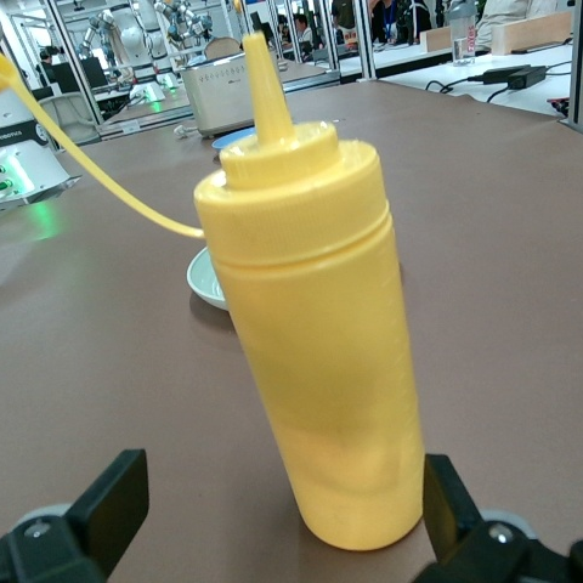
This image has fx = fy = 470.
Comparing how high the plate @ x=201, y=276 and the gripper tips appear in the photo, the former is higher.
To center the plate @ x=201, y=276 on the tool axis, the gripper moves 103 millimeters to the left and 42 millimeters up.
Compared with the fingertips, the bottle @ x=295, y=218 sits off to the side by 4 millimeters to the right.
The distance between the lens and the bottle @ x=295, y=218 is 129 millimeters.
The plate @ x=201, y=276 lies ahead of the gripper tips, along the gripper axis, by 299 millimeters.
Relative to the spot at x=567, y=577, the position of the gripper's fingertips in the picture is higher.
